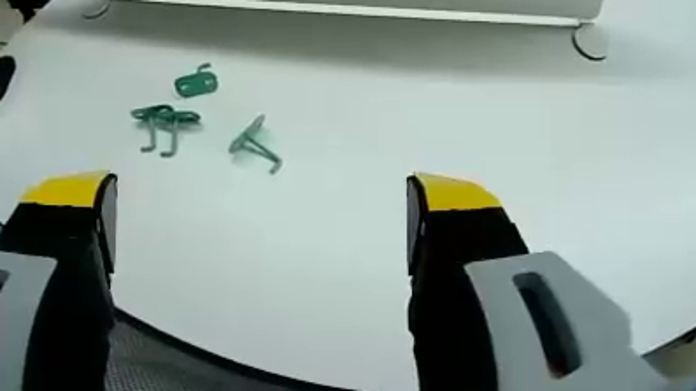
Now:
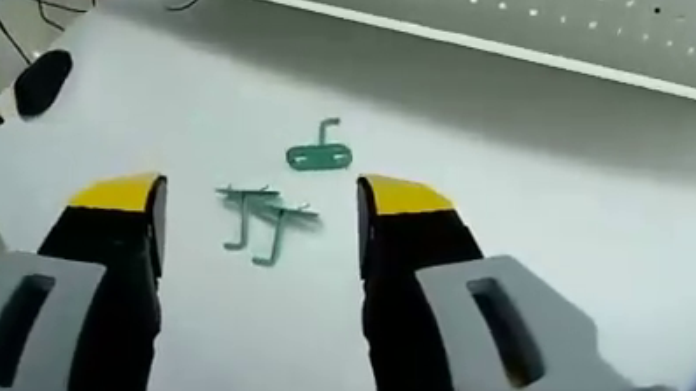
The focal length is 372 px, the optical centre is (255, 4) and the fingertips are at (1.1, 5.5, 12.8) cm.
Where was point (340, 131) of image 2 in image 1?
[216, 71]
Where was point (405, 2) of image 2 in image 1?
out of view
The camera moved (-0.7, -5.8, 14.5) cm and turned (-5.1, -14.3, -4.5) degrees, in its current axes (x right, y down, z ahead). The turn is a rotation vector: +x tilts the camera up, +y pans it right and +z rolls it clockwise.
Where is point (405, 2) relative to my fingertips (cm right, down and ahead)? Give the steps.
Match in image 1: out of view, so can't triangulate
Depth by eye ≈ 29.4 cm
Right of the camera ≈ 12.6 cm
Down from the camera ≈ -0.2 cm
Offset = (right, down, depth) − fingertips = (12.6, -0.2, 29.4) − (1.1, 5.5, 12.8) = (11.5, -5.7, 16.6) cm
If I closed now, would that point be between the fingertips? no
